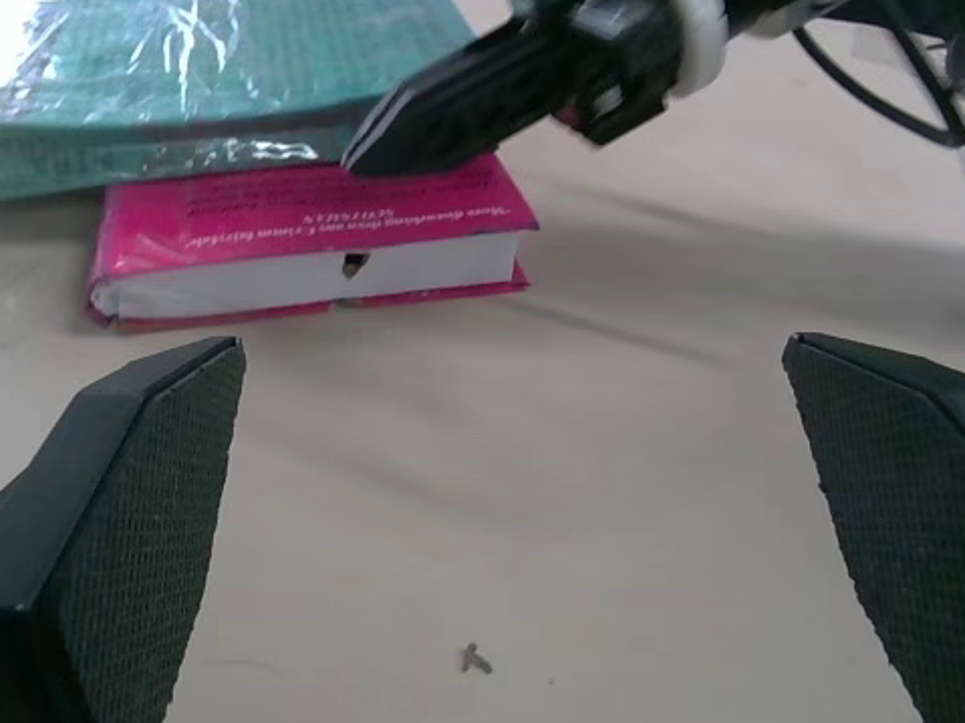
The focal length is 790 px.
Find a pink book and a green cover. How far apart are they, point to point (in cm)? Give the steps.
Pink book: pixel (289, 238), depth ≈ 27.6 cm
Green cover: pixel (37, 85), depth ≈ 30.4 cm
Difference in the image plane ≈ 12.3 cm
Depth difference = 30.4 − 27.6 = 2.8 cm
Total distance = √(difference in the image plane² + depth difference²) = √(12.3² + 2.8²) = 12.6 cm
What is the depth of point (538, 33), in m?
0.240
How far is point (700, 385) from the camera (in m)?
0.267
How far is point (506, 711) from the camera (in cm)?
17.5
